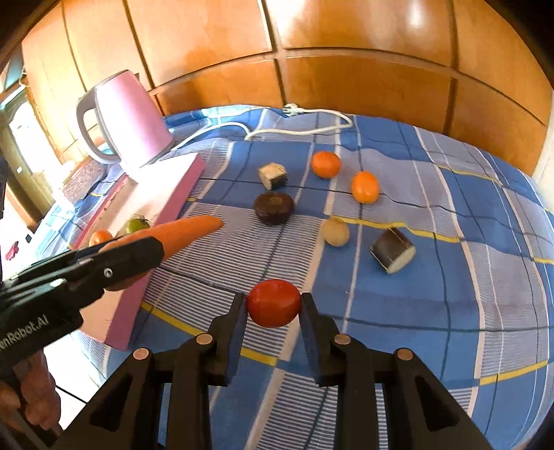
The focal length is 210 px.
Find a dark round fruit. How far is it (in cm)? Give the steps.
Position in the image: (274, 208)
Endpoints: (253, 208), (293, 208)
Size in the image = 293 − 253 = 40 px
True size ≈ 4.3 cm
Distance from the camera = focal length × true size ÷ size in the image = 210 × 4.3 ÷ 40 = 22.6 cm
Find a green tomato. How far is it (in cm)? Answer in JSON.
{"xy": [135, 224], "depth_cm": 22.3}
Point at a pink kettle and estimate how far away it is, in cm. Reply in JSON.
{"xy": [135, 132], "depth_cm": 33.6}
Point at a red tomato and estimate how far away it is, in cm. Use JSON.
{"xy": [274, 300], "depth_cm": 11.0}
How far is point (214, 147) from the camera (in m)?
0.342
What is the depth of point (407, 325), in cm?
13.6
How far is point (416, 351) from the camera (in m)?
0.121
